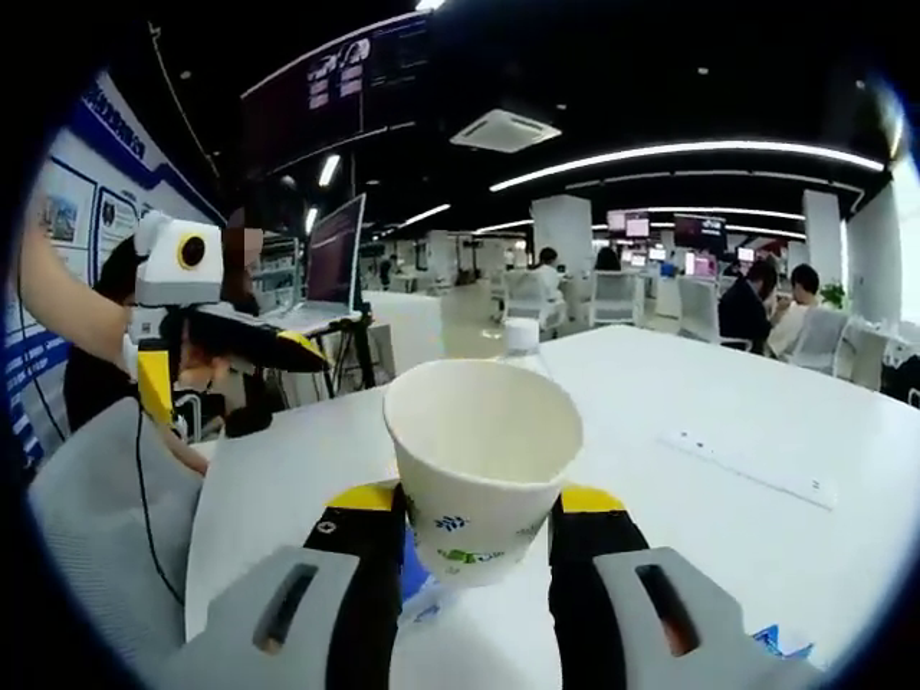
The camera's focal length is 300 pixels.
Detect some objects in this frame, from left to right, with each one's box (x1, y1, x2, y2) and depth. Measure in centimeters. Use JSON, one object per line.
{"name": "computer monitor", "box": [305, 194, 365, 309], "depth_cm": 61.8}
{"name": "blue plastic wrapper", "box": [398, 526, 456, 628], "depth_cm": 16.3}
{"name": "ceiling air conditioner", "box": [450, 109, 562, 154], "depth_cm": 262.3}
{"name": "white plastic bottle", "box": [502, 318, 552, 378], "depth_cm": 24.0}
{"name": "gray mesh chair", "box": [505, 270, 564, 331], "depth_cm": 287.7}
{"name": "gray mesh chair", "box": [589, 272, 644, 328], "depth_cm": 261.4}
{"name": "computer monitor", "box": [607, 211, 627, 231], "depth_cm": 307.0}
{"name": "computer monitor", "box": [625, 213, 650, 237], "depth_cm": 285.2}
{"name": "gray mesh chair", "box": [677, 276, 752, 351], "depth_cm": 155.8}
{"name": "computer monitor", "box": [694, 254, 717, 277], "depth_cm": 241.0}

